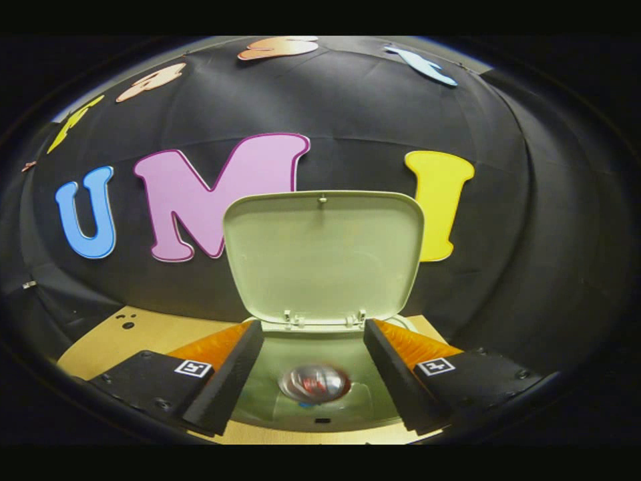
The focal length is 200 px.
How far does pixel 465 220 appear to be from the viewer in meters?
0.377

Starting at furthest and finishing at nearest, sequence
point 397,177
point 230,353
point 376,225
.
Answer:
point 397,177
point 376,225
point 230,353

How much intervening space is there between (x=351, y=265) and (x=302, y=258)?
0.170 feet

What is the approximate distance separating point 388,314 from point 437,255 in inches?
10.73

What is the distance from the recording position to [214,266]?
389 mm

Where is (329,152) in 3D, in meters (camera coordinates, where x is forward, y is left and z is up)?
(0.308, -0.017, 0.168)

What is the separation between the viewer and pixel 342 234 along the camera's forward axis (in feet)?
0.650

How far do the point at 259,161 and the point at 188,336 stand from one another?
23.85 inches

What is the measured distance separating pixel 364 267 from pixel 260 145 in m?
0.266

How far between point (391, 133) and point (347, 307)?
335 mm

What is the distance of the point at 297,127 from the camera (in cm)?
28.2

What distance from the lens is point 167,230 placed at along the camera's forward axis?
1.089 feet

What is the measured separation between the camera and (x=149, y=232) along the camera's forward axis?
324mm

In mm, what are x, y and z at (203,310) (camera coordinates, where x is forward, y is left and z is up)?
(464, 330, -219)

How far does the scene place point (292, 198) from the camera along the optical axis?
0.603 feet

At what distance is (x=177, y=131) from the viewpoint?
0.770 ft

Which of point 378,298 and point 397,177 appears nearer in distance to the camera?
point 378,298

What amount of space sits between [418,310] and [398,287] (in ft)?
1.272

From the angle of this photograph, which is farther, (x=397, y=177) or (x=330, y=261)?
(x=397, y=177)

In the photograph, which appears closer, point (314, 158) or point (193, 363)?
point (193, 363)

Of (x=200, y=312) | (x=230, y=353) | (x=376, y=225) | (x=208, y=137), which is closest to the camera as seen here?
(x=230, y=353)

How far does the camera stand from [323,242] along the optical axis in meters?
0.201

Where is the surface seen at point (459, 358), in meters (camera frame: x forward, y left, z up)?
(0.060, -0.069, -0.062)
